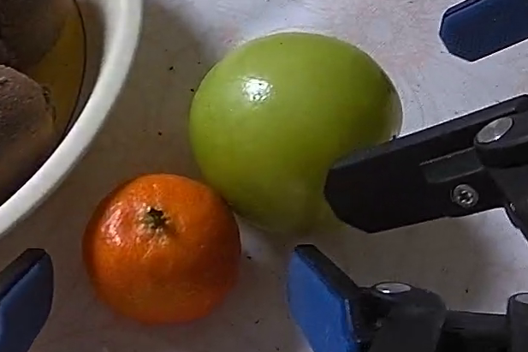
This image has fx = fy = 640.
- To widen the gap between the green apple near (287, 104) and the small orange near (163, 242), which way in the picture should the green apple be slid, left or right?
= right
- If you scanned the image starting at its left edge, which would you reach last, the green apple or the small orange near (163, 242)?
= the green apple
